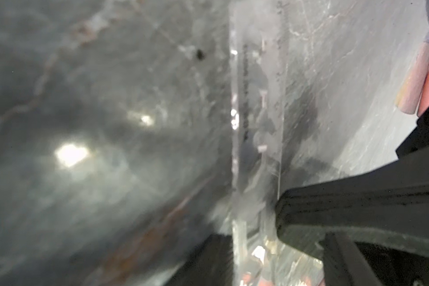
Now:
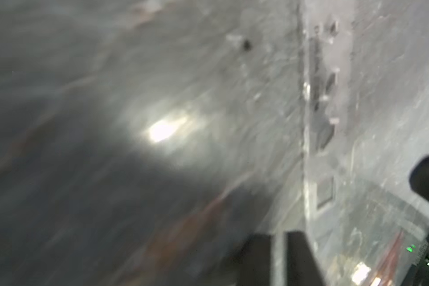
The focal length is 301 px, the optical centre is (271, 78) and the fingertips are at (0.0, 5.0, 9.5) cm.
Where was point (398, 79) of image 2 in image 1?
[349, 73]
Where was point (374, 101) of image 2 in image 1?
[327, 95]
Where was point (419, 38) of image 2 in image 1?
[367, 33]
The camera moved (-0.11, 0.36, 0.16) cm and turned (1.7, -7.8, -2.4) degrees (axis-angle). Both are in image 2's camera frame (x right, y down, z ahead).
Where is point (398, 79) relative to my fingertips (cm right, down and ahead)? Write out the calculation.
In image 1: (349, 73)
Lens distortion: small
Corrected for the turn = (349, 73) rotated by (-1.7, 7.8, 2.4) degrees = (395, 86)
Disparity in y = 86 − 79 = 7 px, too small to triangulate
Depth ≈ 14.5 cm
Right of the camera = (x − centre x) × depth ÷ focal length = (398 − 271) × 14.5 ÷ 301 = 6.1 cm
Down from the camera = (y − centre y) × depth ÷ focal length = (79 − 78) × 14.5 ÷ 301 = 0.0 cm
From the fingertips = (right, down, depth) − fingertips = (6.1, 0.0, 14.5) − (0.0, 5.0, 9.5) = (6.1, -5.0, 5.0) cm
Between the fingers? no
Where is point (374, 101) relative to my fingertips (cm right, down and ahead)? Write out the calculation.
In image 1: (327, 95)
Lens distortion: small
Corrected for the turn = (327, 95) rotated by (-1.7, 7.8, 2.4) degrees = (370, 108)
Disparity in y = 108 − 101 = 7 px, too small to triangulate
Depth ≈ 13.1 cm
Right of the camera = (x − centre x) × depth ÷ focal length = (374 − 271) × 13.1 ÷ 301 = 4.5 cm
Down from the camera = (y − centre y) × depth ÷ focal length = (101 − 78) × 13.1 ÷ 301 = 1.0 cm
From the fingertips = (right, down, depth) − fingertips = (4.5, 1.0, 13.1) − (0.0, 5.0, 9.5) = (4.5, -4.0, 3.6) cm
Between the fingers? no
